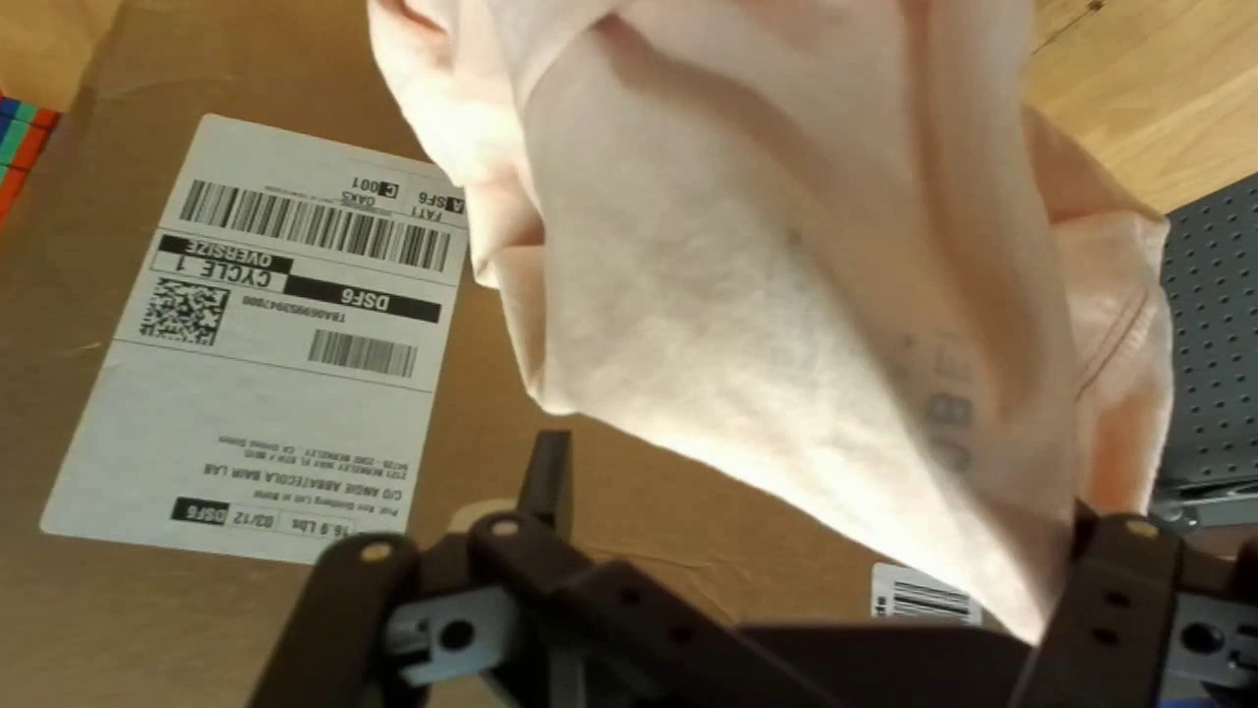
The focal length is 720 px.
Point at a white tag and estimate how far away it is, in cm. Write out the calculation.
Position in the image: (247, 445)
Endpoints: (217, 552), (312, 137)
Apparent size = √((312 - 217)² + (552 - 137)²) = 426 px
Real size ≈ 15.0 cm
Distance = focal length × real size / apparent size = 720 × 15.0 / 426 = 25.4 cm
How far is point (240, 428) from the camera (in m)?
0.232
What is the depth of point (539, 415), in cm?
25.8
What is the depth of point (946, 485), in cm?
11.3
